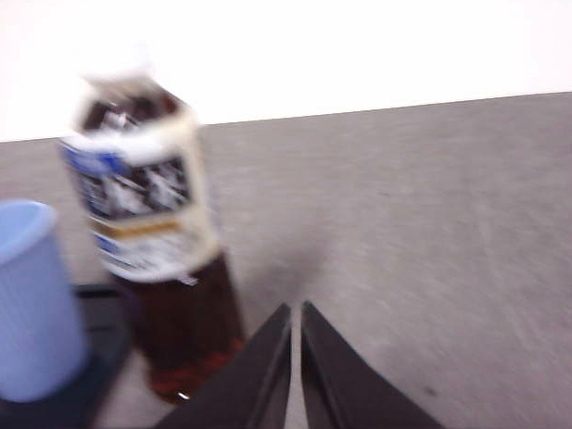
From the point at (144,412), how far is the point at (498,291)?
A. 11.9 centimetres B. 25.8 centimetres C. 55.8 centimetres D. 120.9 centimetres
B
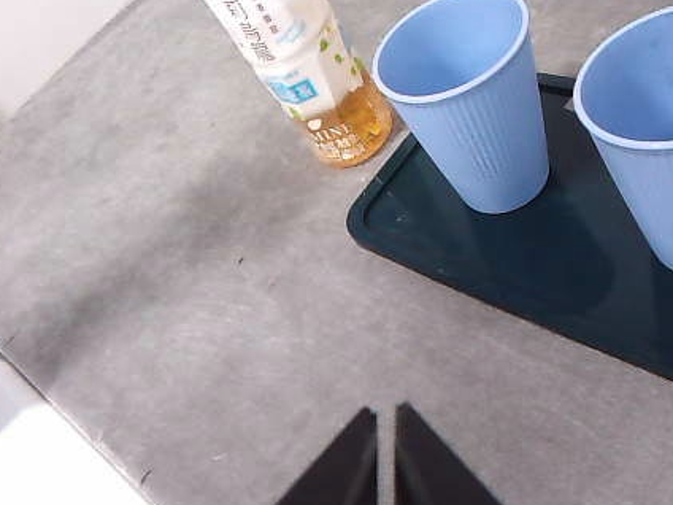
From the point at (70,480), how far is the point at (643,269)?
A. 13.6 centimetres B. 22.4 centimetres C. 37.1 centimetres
C
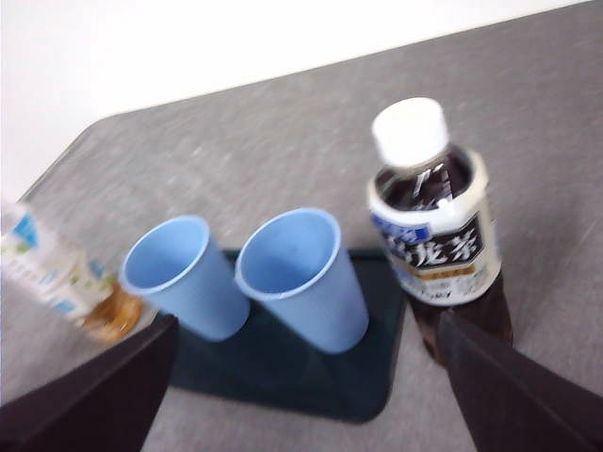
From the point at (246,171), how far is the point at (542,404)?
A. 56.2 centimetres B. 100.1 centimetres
A
